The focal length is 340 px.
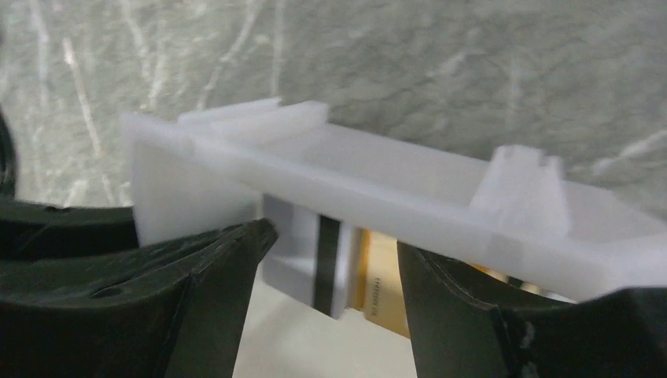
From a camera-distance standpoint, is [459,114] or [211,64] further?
[211,64]

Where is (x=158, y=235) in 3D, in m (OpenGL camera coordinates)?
(-0.072, -0.019, -0.135)

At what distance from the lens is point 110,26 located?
0.25m

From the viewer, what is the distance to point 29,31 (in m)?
0.30

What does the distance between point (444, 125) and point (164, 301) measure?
133mm

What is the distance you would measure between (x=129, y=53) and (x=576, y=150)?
284 millimetres

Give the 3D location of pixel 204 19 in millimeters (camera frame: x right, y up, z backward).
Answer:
(-83, 103, -207)

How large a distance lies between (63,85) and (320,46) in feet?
0.86

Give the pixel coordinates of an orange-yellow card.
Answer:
(386, 287)

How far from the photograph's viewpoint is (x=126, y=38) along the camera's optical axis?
244 millimetres

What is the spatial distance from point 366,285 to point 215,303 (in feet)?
0.30

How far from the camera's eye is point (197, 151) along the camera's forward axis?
0.10 meters

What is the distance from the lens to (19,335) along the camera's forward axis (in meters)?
0.04

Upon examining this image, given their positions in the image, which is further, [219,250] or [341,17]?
[341,17]

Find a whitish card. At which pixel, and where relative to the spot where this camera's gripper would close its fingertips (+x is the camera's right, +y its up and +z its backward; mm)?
(293,256), offset (-18, -17, -26)

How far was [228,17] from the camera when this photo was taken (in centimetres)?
19.9

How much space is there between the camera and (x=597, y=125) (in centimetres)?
13.1

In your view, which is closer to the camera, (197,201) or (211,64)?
(197,201)

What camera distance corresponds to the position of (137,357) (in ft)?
0.20
